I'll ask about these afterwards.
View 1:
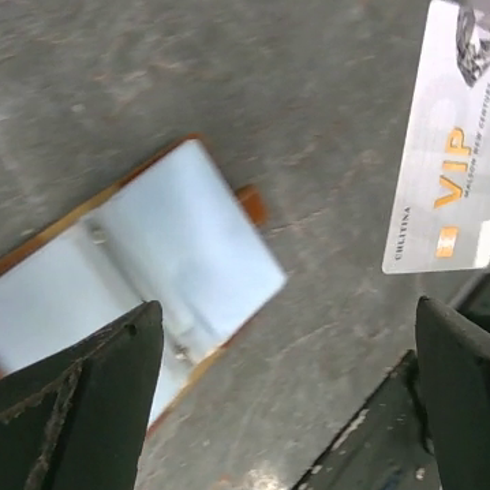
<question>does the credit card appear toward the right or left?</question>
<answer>right</answer>
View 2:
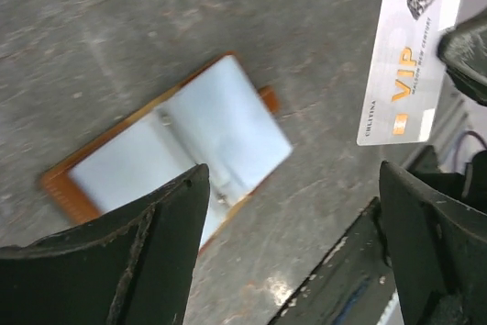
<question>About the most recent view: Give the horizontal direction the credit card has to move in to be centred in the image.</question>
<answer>left</answer>
